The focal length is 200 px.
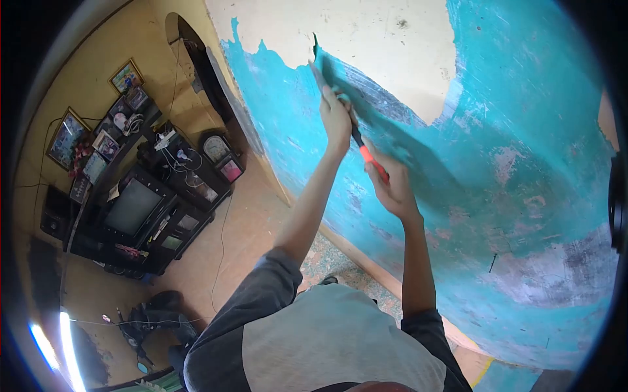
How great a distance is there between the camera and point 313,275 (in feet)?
6.639

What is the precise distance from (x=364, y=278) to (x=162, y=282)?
2.434 meters

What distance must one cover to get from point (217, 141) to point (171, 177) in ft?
2.460

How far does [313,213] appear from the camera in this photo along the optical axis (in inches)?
15.57

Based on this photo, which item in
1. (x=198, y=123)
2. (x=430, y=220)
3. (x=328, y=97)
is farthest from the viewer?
(x=198, y=123)

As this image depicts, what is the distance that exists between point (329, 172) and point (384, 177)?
10.7cm

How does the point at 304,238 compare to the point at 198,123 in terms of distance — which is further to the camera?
the point at 198,123

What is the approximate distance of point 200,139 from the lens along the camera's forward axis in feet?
6.008

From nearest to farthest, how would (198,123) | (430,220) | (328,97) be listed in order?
(328,97) < (430,220) < (198,123)

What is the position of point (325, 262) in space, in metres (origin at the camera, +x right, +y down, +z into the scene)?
(0.081, 0.643, 2.102)

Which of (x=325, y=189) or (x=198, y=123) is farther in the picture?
(x=198, y=123)

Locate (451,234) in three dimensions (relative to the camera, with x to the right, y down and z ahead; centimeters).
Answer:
(40.2, 9.6, 50.0)

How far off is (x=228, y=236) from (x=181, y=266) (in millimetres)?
763

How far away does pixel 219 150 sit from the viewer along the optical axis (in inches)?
85.08

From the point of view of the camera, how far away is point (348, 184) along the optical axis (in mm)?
791

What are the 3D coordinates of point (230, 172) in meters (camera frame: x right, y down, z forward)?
(-1.099, -0.379, 2.356)

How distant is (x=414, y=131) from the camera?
13.92 inches

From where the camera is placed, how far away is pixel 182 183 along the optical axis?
63.85 inches

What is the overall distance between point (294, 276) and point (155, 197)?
5.916 ft

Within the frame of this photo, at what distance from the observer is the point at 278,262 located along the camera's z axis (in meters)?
0.346

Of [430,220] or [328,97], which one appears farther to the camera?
[430,220]

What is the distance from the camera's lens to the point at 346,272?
208.0cm

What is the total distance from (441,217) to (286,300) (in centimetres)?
45.5
